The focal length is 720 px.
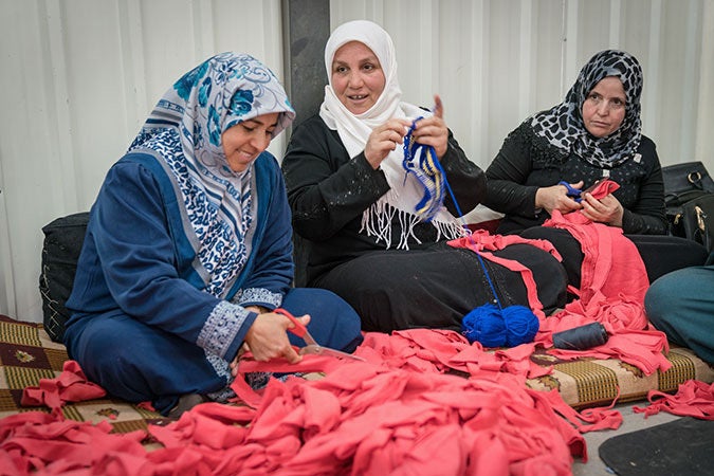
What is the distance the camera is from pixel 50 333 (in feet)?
7.58

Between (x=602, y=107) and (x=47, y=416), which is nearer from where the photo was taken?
(x=47, y=416)

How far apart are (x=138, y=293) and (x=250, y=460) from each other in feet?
1.73

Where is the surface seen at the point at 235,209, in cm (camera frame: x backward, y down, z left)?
(-202, -8, 34)

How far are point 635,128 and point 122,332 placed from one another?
2.31m

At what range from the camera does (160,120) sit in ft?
6.59

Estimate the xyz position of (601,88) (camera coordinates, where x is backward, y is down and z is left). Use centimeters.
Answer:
(-298, -62, -102)

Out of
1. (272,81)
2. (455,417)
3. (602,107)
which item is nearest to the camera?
(455,417)

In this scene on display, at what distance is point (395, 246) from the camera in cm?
262

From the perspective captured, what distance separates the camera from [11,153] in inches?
96.7

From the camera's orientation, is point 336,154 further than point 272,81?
Yes

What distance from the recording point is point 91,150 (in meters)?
2.59

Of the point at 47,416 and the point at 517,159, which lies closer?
the point at 47,416

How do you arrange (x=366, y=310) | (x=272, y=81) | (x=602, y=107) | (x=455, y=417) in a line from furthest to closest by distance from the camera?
(x=602, y=107)
(x=366, y=310)
(x=272, y=81)
(x=455, y=417)

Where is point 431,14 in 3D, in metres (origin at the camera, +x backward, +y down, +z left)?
(-3.22, -1.01, -0.33)

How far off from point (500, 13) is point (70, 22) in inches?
78.2

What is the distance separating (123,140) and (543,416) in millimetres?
1799

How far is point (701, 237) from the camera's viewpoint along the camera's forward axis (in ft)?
9.78

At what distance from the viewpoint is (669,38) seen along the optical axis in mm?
3963

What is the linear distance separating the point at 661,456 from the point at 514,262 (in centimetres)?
91

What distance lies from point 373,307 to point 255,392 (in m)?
0.62

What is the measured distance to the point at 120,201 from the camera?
181 cm

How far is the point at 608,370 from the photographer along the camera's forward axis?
2.06 metres
